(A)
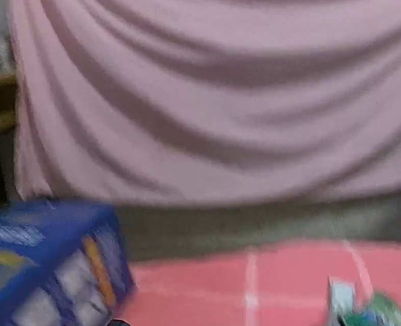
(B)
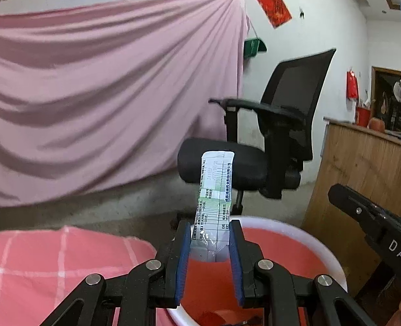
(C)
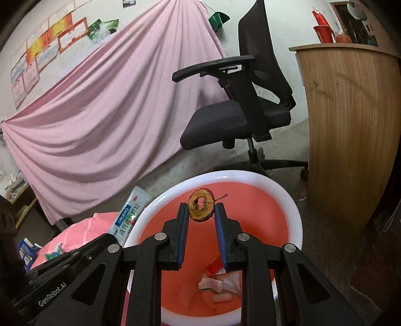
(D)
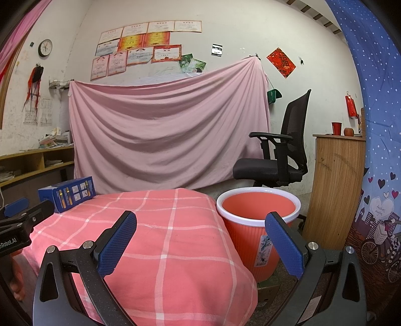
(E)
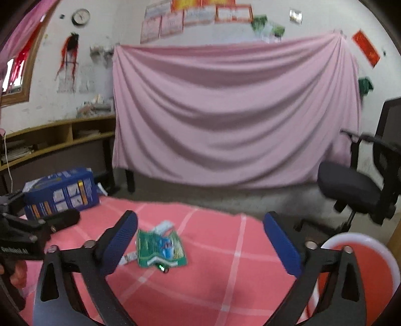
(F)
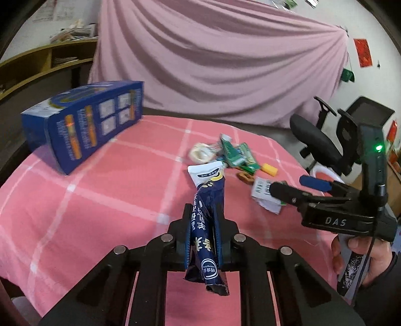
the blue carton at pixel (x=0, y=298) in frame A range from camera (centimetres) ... 10.6
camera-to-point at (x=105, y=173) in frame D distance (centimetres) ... 111.9
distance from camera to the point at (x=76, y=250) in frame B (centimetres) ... 21.3
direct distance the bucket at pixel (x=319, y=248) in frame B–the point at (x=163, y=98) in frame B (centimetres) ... 89.4
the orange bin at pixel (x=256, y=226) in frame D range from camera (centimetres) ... 33.2
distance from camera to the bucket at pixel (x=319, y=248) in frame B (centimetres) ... 27.2
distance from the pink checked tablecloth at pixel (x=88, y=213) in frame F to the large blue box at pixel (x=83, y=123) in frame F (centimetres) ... 9.7
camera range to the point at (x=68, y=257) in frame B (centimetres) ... 19.8
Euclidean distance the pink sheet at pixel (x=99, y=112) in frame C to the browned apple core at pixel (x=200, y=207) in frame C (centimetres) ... 97.0
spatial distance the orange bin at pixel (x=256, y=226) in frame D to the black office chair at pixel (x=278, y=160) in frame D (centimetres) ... 46.1
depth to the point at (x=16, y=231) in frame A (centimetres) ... 17.4
